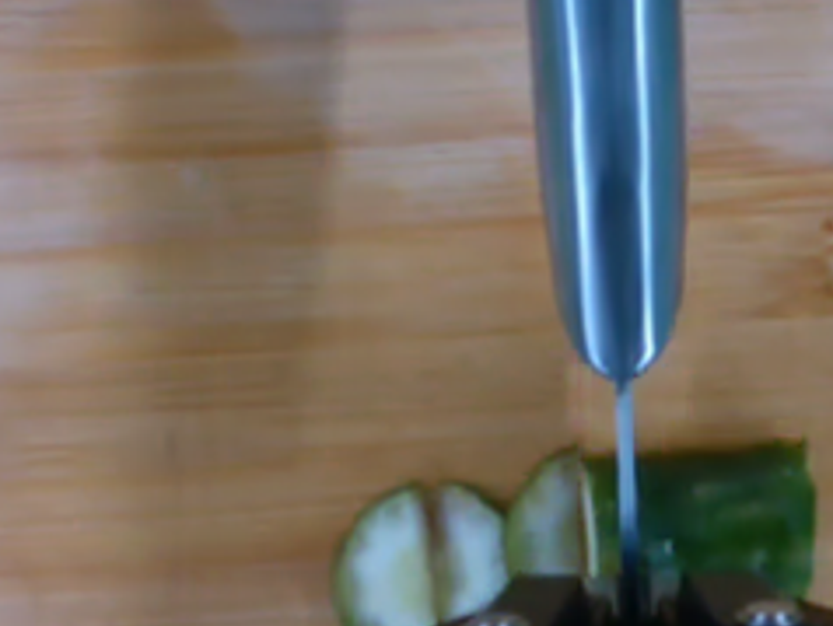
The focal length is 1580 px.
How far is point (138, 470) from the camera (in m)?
0.31
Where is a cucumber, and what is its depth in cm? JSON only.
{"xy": [379, 585], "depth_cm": 30.0}
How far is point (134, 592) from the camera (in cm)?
30.7
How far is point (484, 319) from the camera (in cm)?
30.5
